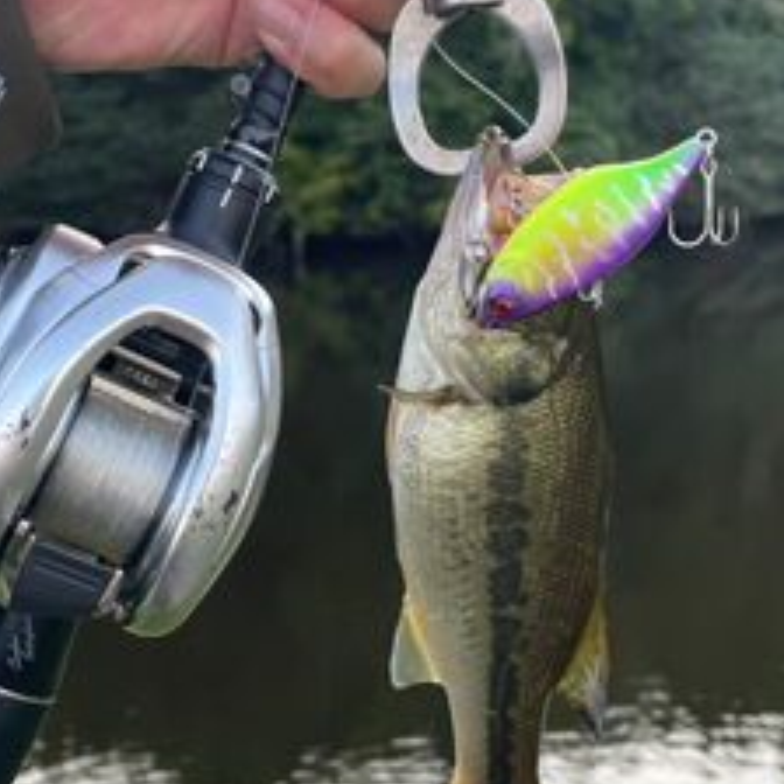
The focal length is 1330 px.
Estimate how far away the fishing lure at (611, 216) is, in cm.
27.9
